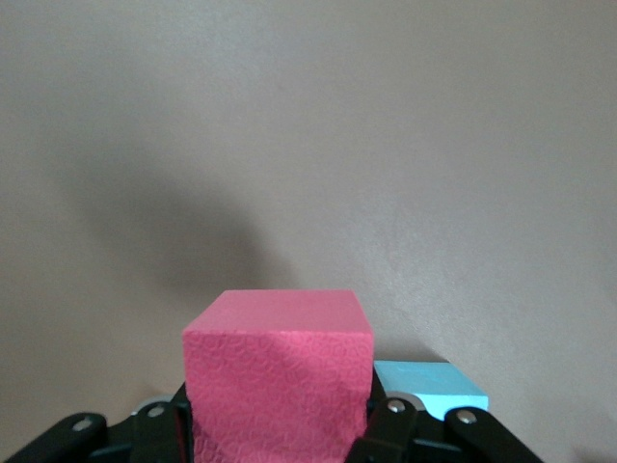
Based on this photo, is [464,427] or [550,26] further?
[550,26]

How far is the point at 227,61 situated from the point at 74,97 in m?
0.116

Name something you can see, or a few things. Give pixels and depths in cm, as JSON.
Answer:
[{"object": "red block", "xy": [280, 367], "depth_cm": 11.2}]

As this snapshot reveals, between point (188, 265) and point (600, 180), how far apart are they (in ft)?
1.066

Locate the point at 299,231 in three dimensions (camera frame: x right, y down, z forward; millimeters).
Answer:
(-9, -1, 282)

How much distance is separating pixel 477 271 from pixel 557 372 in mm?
104

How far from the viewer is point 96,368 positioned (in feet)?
0.910

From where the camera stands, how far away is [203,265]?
0.279 metres

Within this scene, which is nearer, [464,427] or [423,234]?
[464,427]

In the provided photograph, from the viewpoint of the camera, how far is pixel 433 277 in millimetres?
286

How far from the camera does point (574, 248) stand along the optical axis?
289 millimetres

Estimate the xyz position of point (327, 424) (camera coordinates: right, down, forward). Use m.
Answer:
(0.005, 0.059, 0.114)

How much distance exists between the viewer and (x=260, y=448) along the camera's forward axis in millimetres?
115

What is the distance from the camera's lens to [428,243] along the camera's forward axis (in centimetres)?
28.5

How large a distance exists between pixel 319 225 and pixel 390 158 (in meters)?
0.074

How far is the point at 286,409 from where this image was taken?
0.113 m

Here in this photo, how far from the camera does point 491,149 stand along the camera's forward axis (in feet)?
0.938
